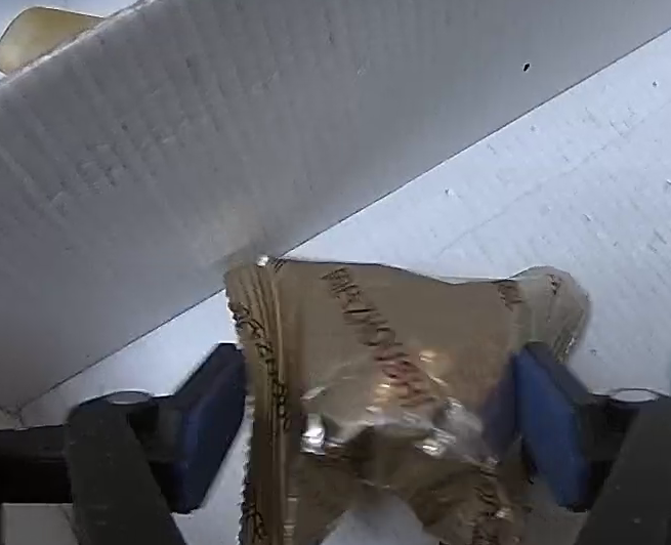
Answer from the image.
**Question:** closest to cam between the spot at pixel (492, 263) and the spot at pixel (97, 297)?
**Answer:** The spot at pixel (97, 297).

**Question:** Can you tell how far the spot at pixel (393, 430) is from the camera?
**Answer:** Approximately 13.8 centimetres.

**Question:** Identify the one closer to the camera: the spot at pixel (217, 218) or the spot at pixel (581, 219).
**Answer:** The spot at pixel (217, 218).

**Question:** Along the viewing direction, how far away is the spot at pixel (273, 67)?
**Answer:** Approximately 15.8 centimetres.

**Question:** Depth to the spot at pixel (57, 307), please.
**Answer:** Approximately 18.4 centimetres.

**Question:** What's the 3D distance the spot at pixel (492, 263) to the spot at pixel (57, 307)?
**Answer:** Approximately 12.1 centimetres.

